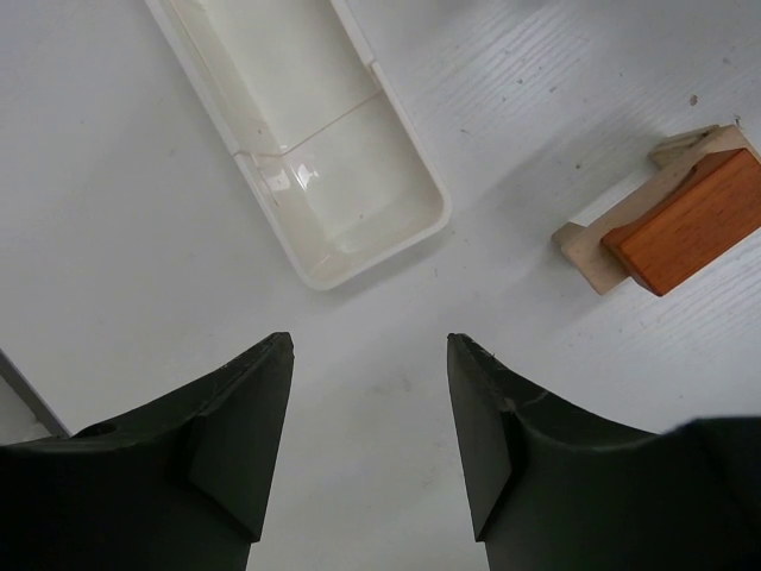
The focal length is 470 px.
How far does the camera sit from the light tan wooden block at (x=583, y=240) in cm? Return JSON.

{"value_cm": 22.4}

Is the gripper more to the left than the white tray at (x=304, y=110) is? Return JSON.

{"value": false}

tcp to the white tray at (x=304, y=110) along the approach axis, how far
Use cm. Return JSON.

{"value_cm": 20.7}

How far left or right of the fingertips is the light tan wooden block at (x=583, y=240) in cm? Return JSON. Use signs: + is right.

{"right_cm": 10.3}

